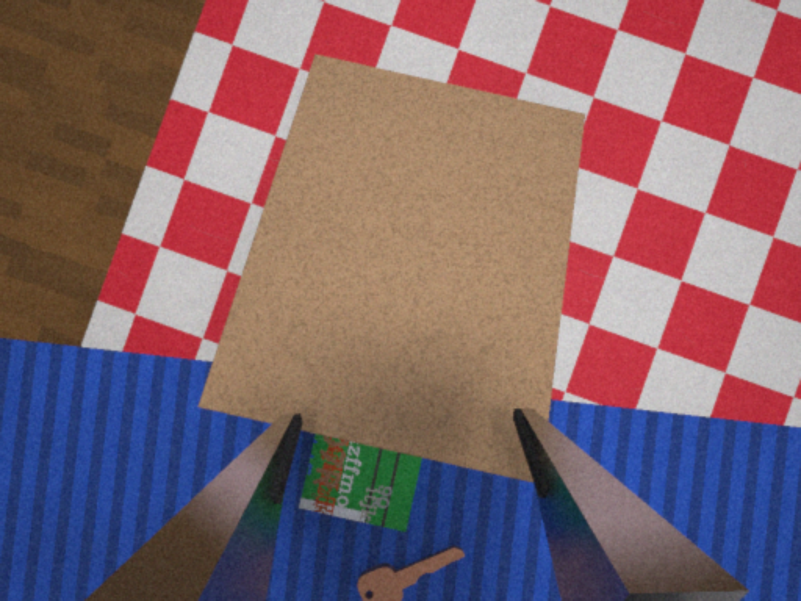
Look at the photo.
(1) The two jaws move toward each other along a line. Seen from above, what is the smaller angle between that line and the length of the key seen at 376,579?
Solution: 22°.
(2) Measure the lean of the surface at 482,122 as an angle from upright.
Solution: 77°.
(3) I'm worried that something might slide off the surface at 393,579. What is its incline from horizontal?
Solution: 4°.
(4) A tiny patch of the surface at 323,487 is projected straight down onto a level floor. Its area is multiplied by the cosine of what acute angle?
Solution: 0°.
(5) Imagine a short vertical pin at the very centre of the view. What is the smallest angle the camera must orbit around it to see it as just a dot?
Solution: 0°.
